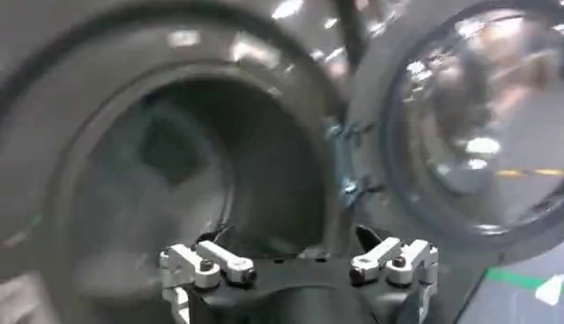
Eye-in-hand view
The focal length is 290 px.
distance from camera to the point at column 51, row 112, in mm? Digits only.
290
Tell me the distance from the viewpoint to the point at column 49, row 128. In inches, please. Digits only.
11.5
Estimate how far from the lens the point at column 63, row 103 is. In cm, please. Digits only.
29.6
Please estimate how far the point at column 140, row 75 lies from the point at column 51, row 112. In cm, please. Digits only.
10.0
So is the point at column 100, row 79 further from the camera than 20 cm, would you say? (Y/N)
Y
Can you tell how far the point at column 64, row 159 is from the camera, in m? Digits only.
0.303
